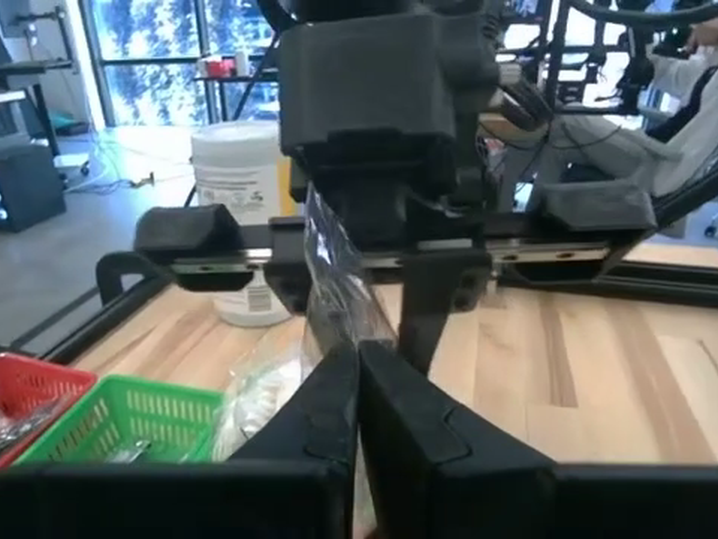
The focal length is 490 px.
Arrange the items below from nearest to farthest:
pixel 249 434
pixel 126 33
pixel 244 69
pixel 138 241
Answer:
pixel 138 241 < pixel 249 434 < pixel 244 69 < pixel 126 33

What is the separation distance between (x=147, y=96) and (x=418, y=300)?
5.523 meters

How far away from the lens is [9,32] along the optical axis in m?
3.796

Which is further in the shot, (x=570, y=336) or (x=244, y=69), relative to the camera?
(x=244, y=69)

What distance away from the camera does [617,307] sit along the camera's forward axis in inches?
23.10

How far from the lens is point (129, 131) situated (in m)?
4.962

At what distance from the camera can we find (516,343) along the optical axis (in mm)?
520

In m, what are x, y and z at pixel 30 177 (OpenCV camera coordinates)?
(-2.312, -0.649, 3.208)

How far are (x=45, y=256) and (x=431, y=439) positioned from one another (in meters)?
3.324

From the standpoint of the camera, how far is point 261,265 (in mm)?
193

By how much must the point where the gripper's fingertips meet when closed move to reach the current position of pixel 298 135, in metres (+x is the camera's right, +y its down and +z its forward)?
(-0.017, -0.056, 0.020)

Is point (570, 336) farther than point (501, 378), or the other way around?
point (570, 336)

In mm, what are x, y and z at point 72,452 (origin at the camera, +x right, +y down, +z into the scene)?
(-211, 135, 336)

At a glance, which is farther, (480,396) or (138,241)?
(480,396)

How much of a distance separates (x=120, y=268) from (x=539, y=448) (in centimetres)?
53.6

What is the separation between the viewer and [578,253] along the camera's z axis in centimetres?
18.3

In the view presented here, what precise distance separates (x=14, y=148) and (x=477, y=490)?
406.8 centimetres

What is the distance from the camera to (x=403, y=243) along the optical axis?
0.178 metres

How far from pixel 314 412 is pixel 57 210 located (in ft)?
13.310

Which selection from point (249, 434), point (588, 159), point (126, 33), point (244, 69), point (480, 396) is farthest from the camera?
point (126, 33)

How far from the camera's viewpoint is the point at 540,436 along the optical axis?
404 mm

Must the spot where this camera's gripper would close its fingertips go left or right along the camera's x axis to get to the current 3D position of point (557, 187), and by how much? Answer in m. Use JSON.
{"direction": "right", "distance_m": 0.065}

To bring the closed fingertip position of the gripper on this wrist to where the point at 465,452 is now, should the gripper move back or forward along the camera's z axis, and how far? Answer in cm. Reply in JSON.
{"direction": "back", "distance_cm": 4.9}

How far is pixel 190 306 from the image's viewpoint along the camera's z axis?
1.930 ft

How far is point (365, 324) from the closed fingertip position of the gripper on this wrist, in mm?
9

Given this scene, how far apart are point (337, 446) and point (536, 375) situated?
0.453 m

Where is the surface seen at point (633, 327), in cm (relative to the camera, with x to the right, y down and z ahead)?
(29.7, 6.3, 55.0)
